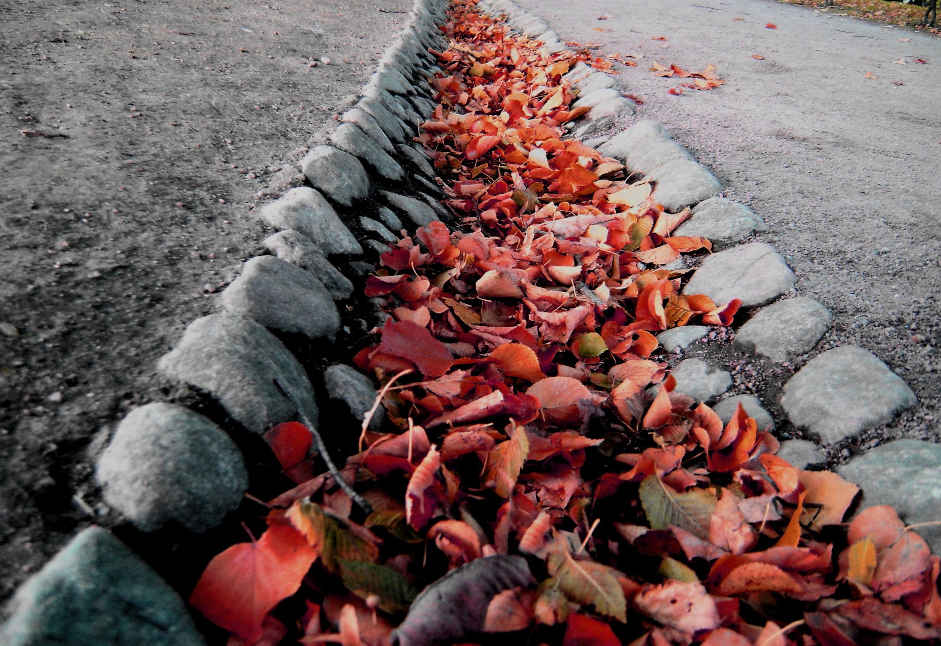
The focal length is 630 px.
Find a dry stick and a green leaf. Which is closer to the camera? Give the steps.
Dry stick: at (325, 453), depth ≈ 59.9 cm
Green leaf: at (678, 507), depth ≈ 67.4 cm
Comparison: 59.9 < 67.4
Closer: dry stick
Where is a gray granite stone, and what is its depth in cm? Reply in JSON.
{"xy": [242, 370], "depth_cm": 61.4}
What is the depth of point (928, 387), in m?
0.750
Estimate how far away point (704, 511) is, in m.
0.669
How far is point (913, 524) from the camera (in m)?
0.615
